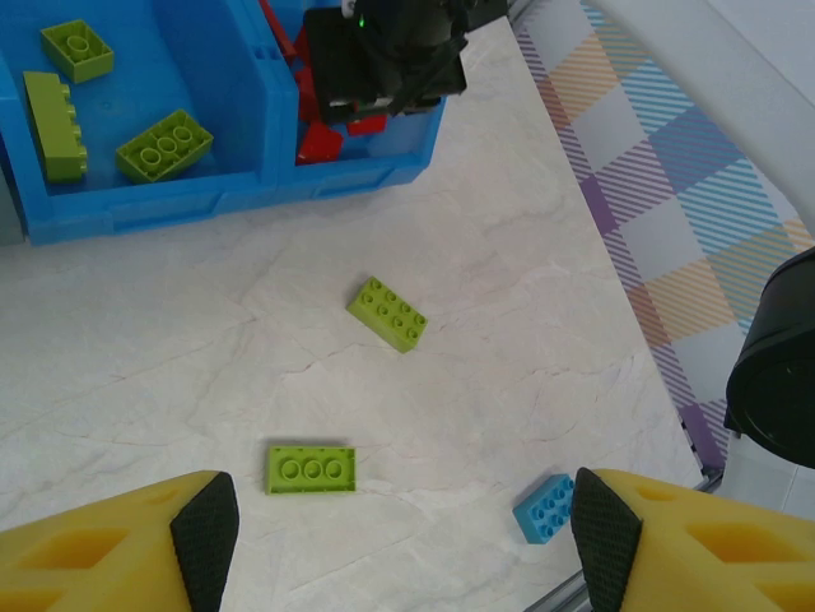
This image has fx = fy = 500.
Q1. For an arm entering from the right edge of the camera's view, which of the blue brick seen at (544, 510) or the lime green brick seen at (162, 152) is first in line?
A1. The blue brick.

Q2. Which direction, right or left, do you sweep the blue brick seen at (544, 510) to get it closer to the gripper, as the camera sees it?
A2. Left.

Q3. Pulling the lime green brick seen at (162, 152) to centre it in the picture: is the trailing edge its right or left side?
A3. Left.

